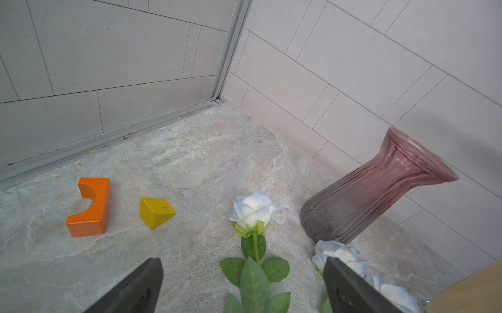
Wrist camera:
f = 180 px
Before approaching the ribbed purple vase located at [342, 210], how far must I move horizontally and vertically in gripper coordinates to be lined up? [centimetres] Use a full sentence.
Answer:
Aligning the claw with the ribbed purple vase located at [342, 210] in the gripper frame takes 16.9 centimetres right and 11.8 centimetres down.
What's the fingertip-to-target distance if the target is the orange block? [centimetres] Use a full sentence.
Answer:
The orange block lies roughly 19.6 centimetres from the fingertips.
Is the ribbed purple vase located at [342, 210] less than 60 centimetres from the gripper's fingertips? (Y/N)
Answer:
Y
